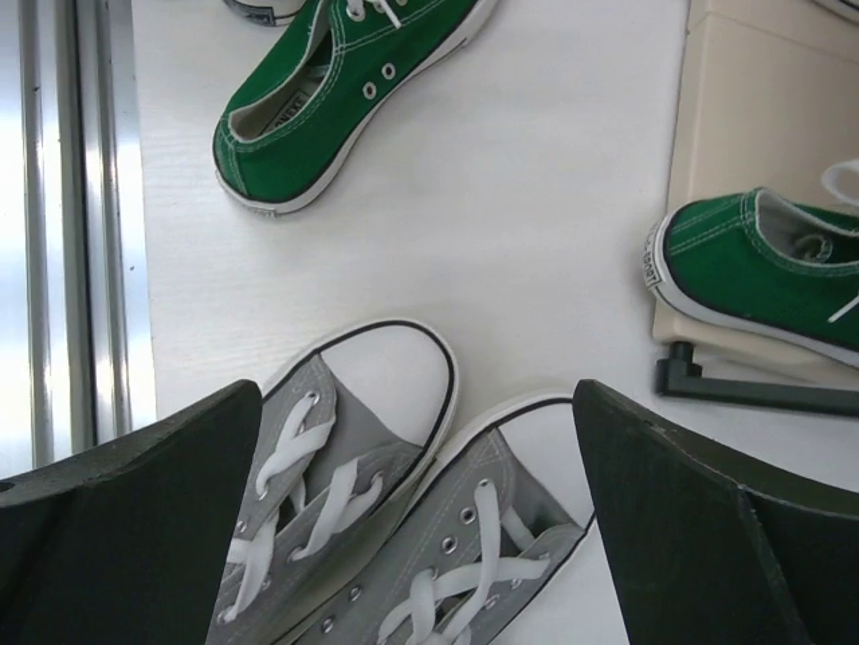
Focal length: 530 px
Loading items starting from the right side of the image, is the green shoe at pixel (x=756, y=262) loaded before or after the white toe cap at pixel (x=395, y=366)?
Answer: before
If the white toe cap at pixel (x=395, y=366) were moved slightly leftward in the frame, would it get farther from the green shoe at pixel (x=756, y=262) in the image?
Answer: yes
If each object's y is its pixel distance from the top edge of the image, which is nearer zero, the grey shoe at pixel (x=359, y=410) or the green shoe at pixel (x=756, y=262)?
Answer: the green shoe
